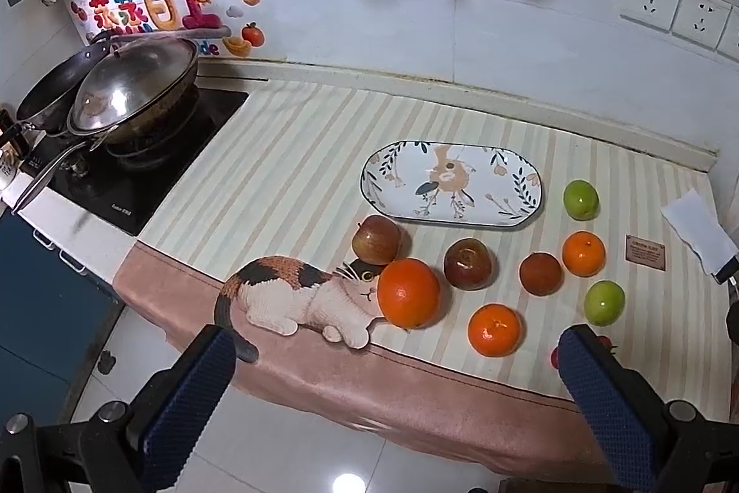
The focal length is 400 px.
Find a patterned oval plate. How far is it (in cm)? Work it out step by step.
Position in the image: (411, 180)
Opposite edges: (361, 175), (542, 191)
Size in the image = √((542 - 361)² + (191 - 175)²) = 182 px
Physical size ≈ 28.1 cm
Depth = focal length × physical size / size in the image = 400 × 28.1 / 182 = 61.8 cm
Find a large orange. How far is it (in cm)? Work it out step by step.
Position in the image: (408, 285)
Opposite edges: (409, 258), (409, 328)
Size in the image = 328 - 258 = 70 px
Physical size ≈ 8.4 cm
Depth = focal length × physical size / size in the image = 400 × 8.4 / 70 = 48.0 cm
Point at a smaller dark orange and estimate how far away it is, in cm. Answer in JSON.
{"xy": [493, 331], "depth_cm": 42.9}
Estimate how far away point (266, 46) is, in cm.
78.9
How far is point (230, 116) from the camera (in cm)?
77.6
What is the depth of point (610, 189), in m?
0.600
